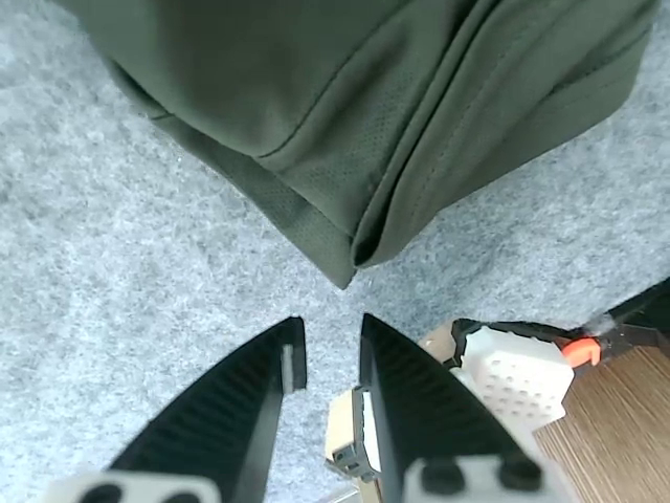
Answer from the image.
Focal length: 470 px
What's the camera depth reading for pixel (349, 230)? I need it in inches.
5.9
What's the camera depth reading for pixel (20, 457)? I need it in inches.
8.0
What's the camera depth reading for pixel (336, 90)? I need it in inches.
4.9
What's the camera depth reading for pixel (543, 131)? I need it in inches.
5.8
What's the camera depth reading for pixel (153, 381)? I need it in inches.
7.5
What's the camera depth reading for pixel (420, 294)? I need it in inches.
7.5
